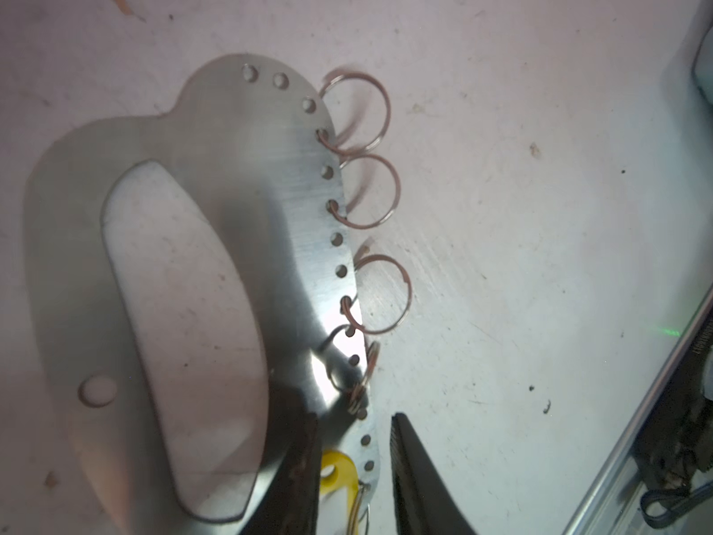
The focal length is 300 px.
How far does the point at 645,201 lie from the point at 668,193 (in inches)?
1.02

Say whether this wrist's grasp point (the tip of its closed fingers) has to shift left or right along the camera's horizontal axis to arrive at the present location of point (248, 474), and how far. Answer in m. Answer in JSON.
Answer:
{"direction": "left", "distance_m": 0.034}

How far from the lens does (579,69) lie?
141mm

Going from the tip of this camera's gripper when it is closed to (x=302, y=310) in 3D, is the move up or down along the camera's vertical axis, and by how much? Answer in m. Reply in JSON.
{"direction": "up", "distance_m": 0.036}

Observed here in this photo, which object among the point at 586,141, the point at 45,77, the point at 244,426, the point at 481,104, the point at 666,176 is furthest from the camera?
the point at 666,176

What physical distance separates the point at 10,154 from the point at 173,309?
0.05 metres

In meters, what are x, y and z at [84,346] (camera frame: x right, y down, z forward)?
(-0.070, 0.019, 0.077)

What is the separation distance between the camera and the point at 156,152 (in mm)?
78

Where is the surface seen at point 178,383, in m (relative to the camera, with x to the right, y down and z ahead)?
(-0.051, 0.031, 0.087)

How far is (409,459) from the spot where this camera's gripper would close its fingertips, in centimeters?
2.5

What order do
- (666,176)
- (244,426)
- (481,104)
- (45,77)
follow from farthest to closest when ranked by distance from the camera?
(666,176), (481,104), (244,426), (45,77)

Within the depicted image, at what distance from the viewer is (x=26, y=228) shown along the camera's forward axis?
70mm

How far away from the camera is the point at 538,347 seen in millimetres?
150

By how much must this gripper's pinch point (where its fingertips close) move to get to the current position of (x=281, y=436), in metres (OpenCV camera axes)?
(-0.024, 0.003, 0.006)

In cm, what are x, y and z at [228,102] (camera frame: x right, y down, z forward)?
(-3.6, -4.4, 8.4)

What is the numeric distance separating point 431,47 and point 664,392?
260mm

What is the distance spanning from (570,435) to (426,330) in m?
0.12

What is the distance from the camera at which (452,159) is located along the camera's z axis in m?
0.12

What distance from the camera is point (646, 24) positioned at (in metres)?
0.16

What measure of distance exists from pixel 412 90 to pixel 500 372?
4.74 inches

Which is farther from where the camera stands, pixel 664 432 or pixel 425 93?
pixel 664 432

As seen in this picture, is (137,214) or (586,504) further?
(586,504)

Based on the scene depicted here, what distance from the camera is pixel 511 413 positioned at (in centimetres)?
14.7

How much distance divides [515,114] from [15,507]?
0.655 ft

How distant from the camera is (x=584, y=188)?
151 millimetres

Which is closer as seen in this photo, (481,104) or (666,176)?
(481,104)

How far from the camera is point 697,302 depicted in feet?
0.71
